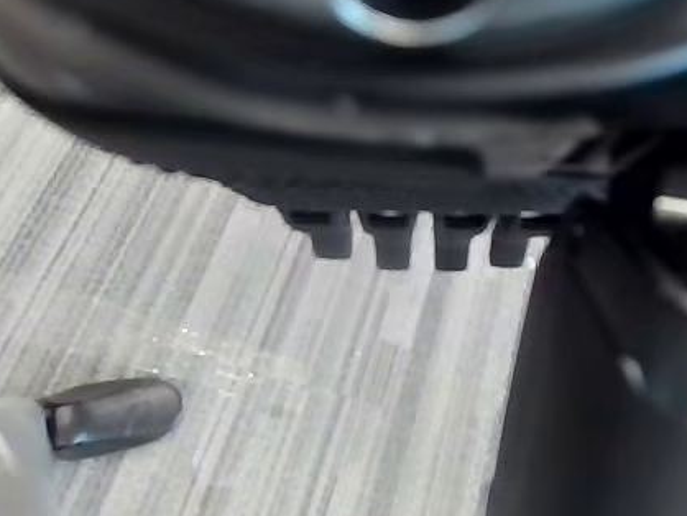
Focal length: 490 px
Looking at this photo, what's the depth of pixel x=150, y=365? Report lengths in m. approx. 0.574 m
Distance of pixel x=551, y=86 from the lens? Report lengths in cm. approx. 3.9 cm
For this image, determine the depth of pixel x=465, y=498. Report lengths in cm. approx. 60.6 cm
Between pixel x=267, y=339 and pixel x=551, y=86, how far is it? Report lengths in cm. approx. 57.9 cm
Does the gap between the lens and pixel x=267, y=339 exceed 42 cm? yes
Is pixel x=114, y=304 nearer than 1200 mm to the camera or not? yes
